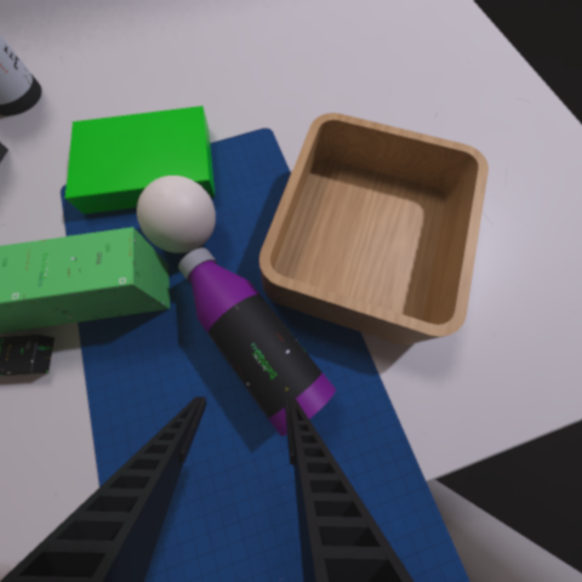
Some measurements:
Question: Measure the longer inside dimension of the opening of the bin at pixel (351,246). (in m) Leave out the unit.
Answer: 0.158

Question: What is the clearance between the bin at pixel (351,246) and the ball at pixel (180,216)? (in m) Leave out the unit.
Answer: 0.054

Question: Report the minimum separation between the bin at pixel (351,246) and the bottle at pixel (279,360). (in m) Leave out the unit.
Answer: 0.008

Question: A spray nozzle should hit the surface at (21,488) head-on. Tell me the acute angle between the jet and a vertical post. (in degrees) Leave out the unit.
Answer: 0

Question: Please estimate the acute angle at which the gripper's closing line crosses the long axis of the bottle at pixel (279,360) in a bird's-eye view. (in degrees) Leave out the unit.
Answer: 51

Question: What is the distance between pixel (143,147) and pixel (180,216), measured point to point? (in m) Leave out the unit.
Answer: 0.119

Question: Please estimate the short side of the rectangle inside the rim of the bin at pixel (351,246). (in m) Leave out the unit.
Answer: 0.139

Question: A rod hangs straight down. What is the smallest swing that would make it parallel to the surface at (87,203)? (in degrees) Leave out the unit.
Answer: 0

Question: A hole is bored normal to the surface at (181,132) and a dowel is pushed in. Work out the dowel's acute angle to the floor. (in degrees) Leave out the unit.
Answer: 90

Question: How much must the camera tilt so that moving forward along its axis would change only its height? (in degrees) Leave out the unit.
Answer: 17

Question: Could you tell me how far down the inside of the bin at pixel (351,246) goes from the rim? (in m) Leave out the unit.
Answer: 0.047

